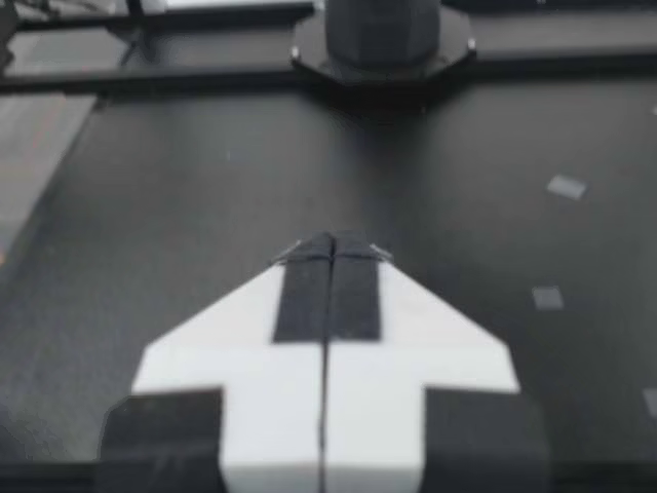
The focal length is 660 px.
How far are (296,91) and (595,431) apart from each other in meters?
0.474

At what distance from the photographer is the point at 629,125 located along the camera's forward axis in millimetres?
625

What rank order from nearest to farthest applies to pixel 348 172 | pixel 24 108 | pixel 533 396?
pixel 533 396, pixel 348 172, pixel 24 108

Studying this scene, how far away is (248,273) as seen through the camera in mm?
509

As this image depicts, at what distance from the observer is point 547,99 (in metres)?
0.669

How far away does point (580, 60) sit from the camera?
27.35 inches

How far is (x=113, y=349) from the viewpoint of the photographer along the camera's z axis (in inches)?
18.21

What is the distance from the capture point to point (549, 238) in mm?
515

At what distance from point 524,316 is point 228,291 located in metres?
0.217

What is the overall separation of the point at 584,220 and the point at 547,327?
0.125 m

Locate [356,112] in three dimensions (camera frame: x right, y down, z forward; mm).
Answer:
(32, -148, 676)

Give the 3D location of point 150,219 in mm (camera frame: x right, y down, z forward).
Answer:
(-152, -32, 569)

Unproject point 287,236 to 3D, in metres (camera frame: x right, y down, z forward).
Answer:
(-0.031, -0.016, 0.539)

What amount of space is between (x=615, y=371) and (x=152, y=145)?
0.471 m

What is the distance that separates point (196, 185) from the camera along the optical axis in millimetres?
602

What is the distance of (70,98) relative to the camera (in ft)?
2.489

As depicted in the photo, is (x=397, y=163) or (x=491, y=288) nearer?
(x=491, y=288)

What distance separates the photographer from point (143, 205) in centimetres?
58.5

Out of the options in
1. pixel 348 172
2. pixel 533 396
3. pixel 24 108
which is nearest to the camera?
pixel 533 396

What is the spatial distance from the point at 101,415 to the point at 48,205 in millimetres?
252

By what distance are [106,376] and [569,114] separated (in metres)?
0.491

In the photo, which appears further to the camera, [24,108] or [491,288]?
[24,108]

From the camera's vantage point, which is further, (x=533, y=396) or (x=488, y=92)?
(x=488, y=92)
